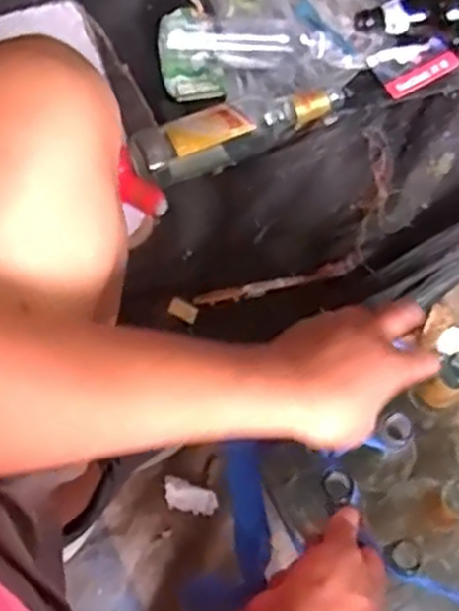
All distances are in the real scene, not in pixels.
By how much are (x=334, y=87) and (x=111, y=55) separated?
0.280 meters

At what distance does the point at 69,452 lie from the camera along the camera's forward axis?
1.405 feet

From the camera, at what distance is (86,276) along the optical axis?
45.9cm

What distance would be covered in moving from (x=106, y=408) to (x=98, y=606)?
18.47 inches

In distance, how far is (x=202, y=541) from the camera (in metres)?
0.825

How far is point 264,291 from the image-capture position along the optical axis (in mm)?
915

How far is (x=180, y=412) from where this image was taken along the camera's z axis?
45.3cm

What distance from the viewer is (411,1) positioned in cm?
98.9

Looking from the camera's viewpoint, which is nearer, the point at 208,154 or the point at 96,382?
the point at 96,382

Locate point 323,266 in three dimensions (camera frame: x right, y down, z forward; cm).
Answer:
(10.9, -4.5, 91.9)

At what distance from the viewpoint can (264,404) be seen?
48.5 centimetres

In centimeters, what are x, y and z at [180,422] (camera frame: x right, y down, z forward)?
(-2.9, 6.9, 45.9)

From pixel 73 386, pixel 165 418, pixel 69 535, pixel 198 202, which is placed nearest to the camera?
pixel 73 386

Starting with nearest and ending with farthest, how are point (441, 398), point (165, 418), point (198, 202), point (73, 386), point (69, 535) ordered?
point (73, 386) < point (165, 418) < point (441, 398) < point (69, 535) < point (198, 202)

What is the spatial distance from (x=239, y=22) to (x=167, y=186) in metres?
0.230

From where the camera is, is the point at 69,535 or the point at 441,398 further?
the point at 69,535

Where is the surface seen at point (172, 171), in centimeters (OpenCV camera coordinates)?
(-6.6, -15.4, 91.7)

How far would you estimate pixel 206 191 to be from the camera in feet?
3.136

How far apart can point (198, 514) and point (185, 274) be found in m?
0.279

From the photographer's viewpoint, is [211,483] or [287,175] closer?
[211,483]

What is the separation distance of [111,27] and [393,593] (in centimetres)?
76.6

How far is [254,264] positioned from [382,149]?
0.217m

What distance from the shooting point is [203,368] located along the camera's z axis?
18.35 inches
